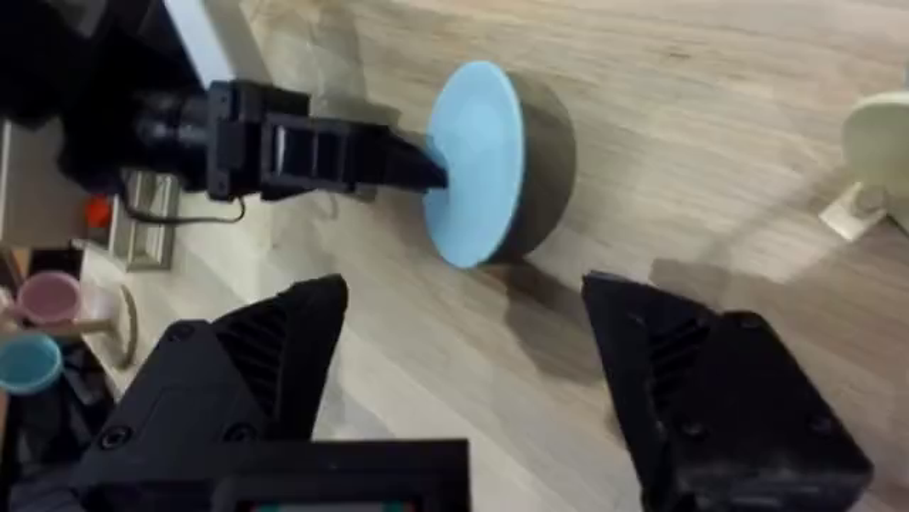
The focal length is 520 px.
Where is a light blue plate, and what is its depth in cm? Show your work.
Position in the image: (475, 134)
Edges: (469, 266), (481, 62)
Size in the image = sqrt((481 - 469)**2 + (266 - 62)**2) = 204 px
Physical size ~ 11.2 cm
Distance from the camera = focal length * physical size / size in the image = 520 * 11.2 / 204 = 28.5 cm
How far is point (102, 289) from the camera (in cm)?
63.8
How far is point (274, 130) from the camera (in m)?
0.283
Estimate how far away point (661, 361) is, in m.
0.138
